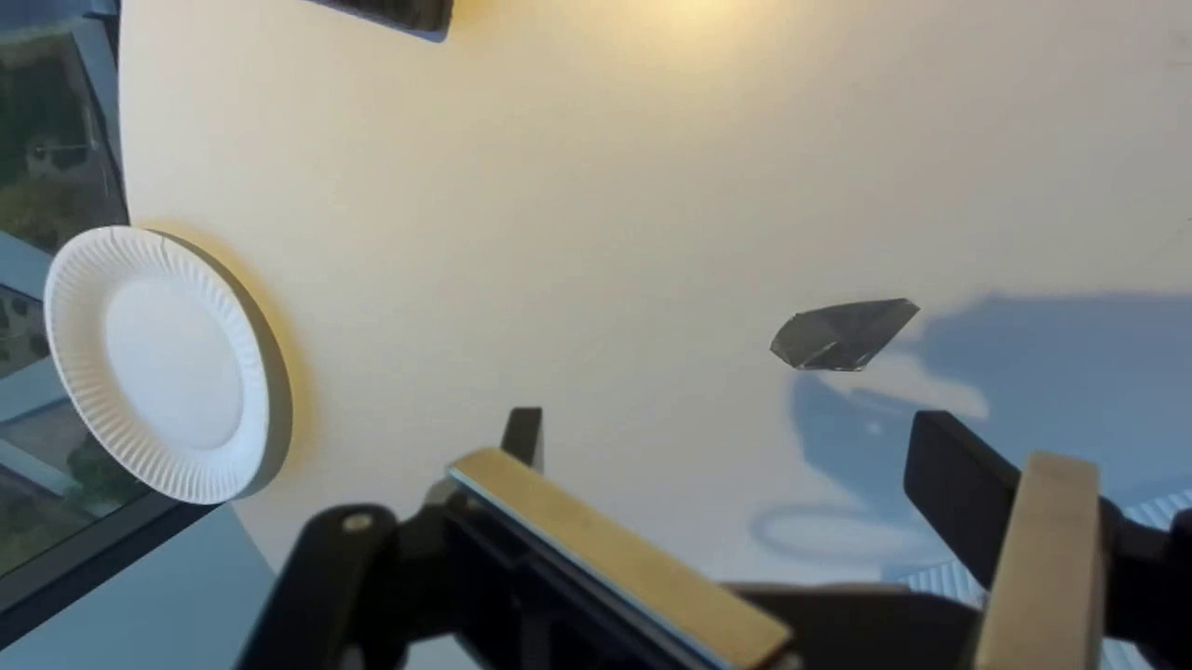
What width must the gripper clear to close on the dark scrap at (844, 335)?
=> Something like 37 mm.
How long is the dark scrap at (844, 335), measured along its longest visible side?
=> Roughly 65 mm.
